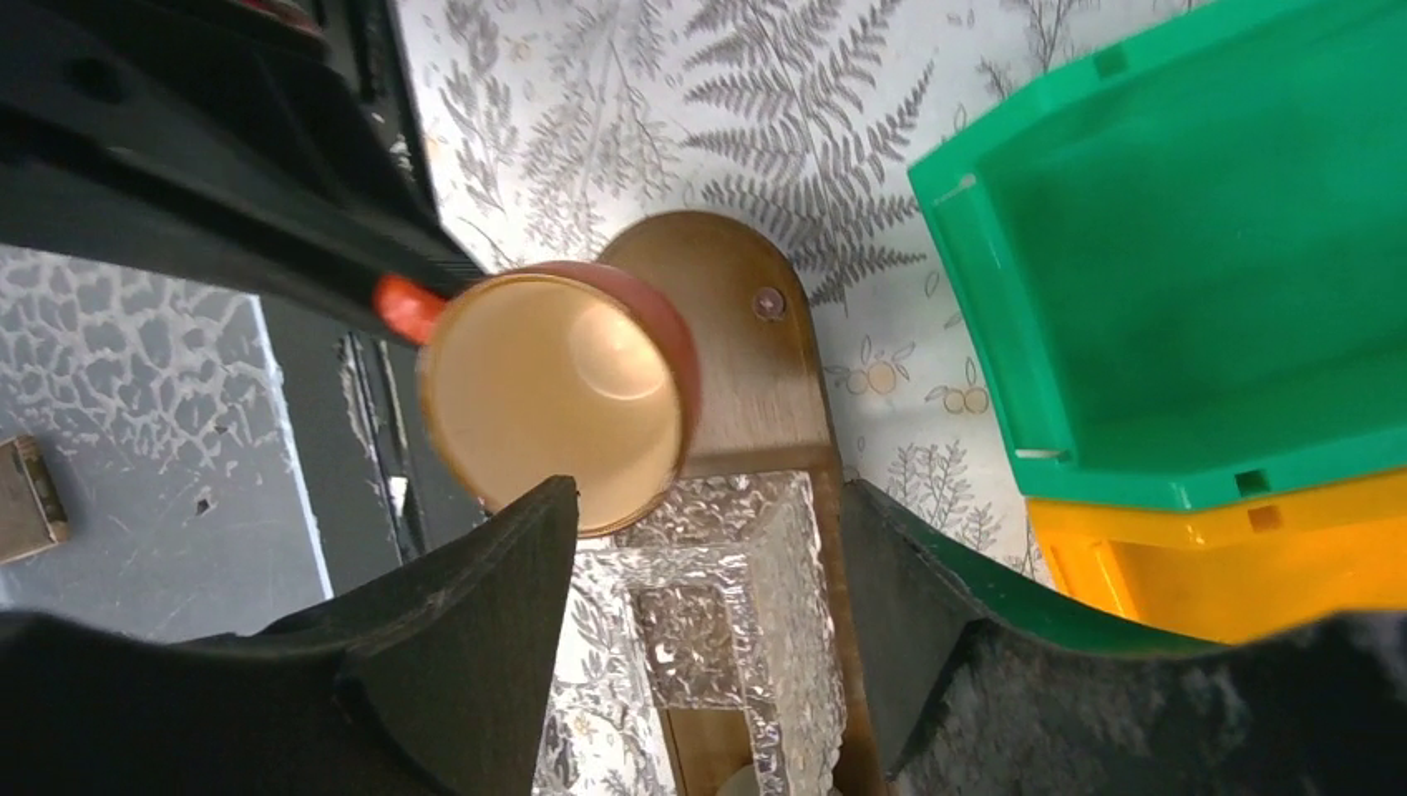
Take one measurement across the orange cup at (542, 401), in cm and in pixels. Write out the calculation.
True span: about 6.5 cm
Edge pixels: (424, 413), (700, 387)
Apparent span = sqrt((700 - 424)^2 + (413 - 387)^2) = 277 px
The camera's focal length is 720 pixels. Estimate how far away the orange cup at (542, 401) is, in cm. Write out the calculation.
Depth = focal length * true span / apparent span = 720 * 6.5 / 277 = 16.9 cm
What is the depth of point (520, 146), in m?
0.32
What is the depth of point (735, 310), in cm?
27.3
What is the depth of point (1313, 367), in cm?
23.0
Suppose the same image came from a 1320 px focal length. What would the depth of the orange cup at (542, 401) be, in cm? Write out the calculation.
Depth = focal length * true span / apparent span = 1320 * 6.5 / 277 = 31.0 cm
